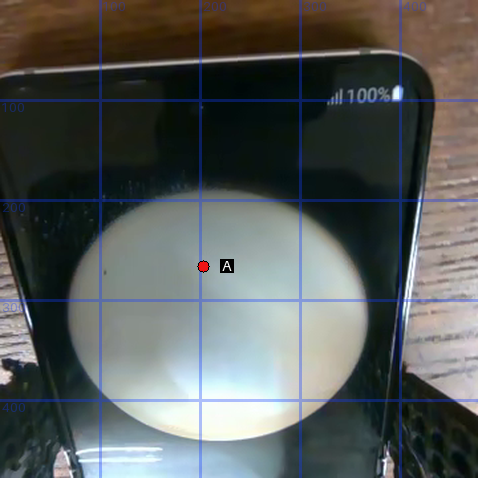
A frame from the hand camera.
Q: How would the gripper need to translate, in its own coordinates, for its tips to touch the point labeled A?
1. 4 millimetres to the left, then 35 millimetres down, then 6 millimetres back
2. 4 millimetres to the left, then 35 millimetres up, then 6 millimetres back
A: 2. 4 millimetres to the left, then 35 millimetres up, then 6 millimetres back
